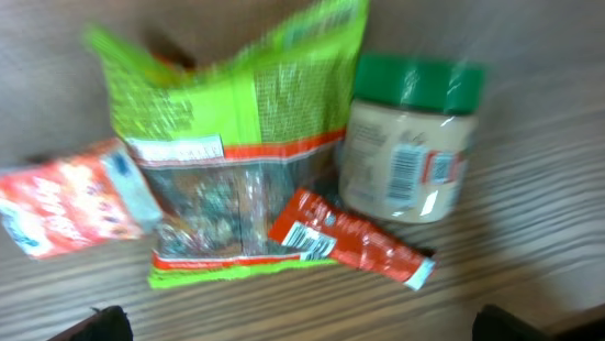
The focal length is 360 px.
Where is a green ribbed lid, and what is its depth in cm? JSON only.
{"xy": [430, 84], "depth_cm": 16.4}
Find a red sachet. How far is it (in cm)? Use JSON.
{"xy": [314, 229], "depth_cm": 20.8}
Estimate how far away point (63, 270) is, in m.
0.226
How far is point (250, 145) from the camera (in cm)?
18.0
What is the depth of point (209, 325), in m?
0.264
